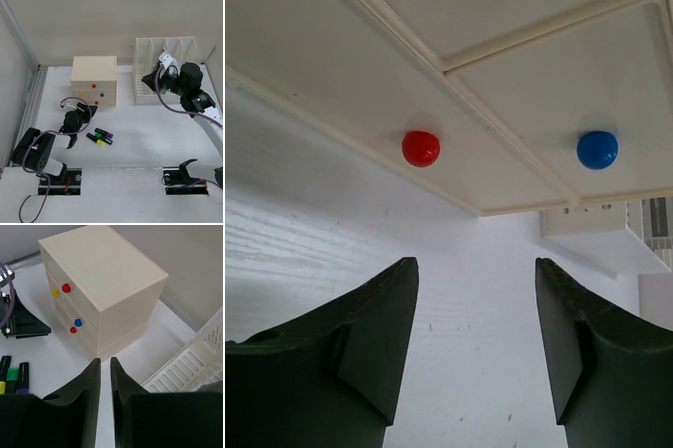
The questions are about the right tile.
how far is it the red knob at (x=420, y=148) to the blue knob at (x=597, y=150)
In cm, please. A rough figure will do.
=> Around 8 cm
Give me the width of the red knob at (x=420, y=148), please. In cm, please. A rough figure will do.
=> Around 2 cm
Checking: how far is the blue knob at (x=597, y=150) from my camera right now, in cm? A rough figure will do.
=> Around 17 cm
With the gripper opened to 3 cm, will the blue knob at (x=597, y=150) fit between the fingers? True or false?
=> True
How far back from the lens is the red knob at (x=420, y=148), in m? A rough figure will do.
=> Around 0.18 m
